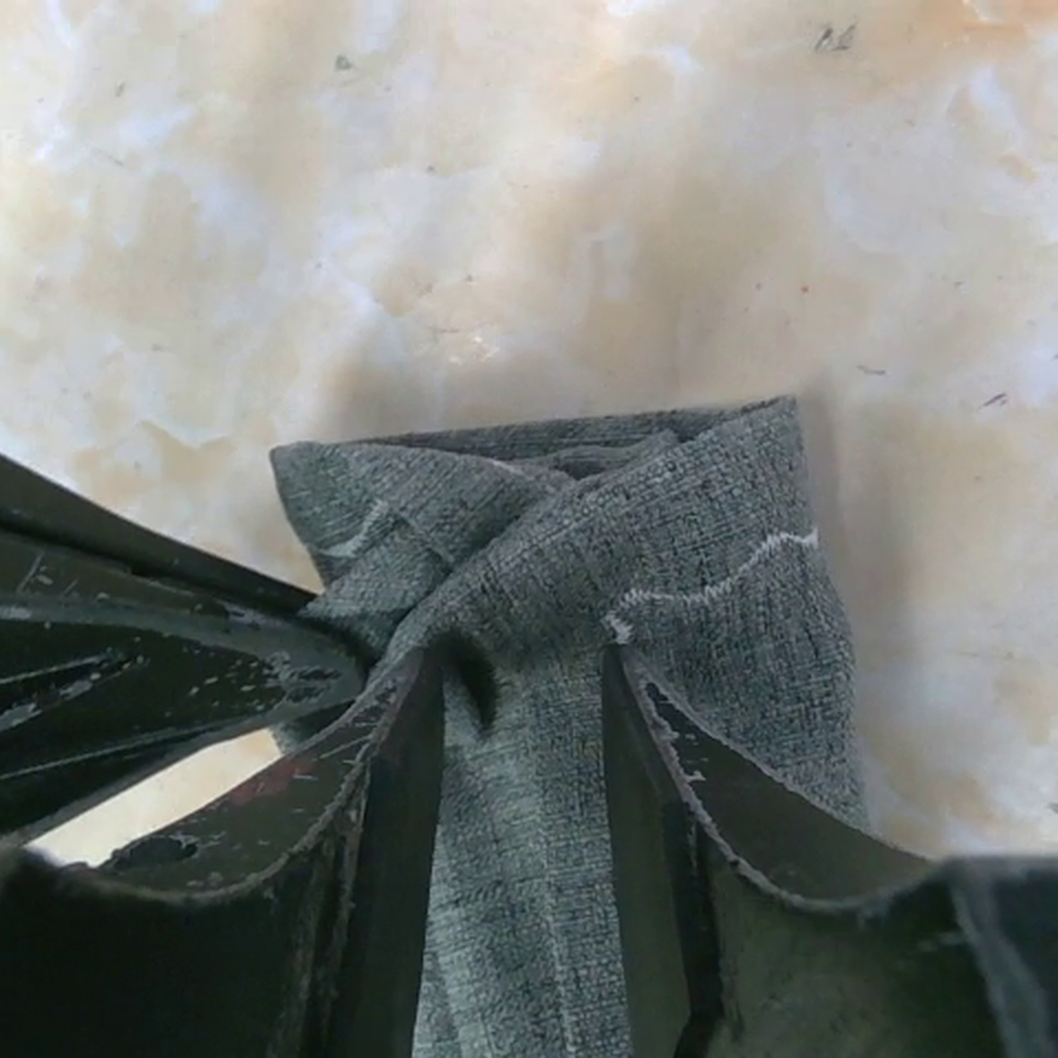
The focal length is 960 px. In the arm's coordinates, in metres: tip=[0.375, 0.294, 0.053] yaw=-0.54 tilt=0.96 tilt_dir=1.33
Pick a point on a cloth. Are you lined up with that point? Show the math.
Cloth: at (516, 545)
Where the gripper would land if lowered straight down: (521, 666)
Error right in the picture ≈ 0.001 m
Error up in the picture ≈ 0.019 m
Picture right, in the arm's axes = (cos(yaw), sin(yaw)) = (cos(-0.54), sin(-0.54)) = (0.858, -0.514)
Picture up, in the arm's axes = (-sin(yaw), cos(yaw)) = (0.514, 0.858)
Move = error right × picture right + error up × picture up = 0.001 × (0.858, -0.514) + 0.019 × (0.514, 0.858) = (0.011, 0.016) m
New position = tip + move = (0.375, 0.294) + (0.011, 0.016) = (0.386, 0.310) m
Distance to move = √(0.011² + 0.016²) = 0.019 m
Lined up (within 0.02 m)? 0.019 < 0.02, so yes
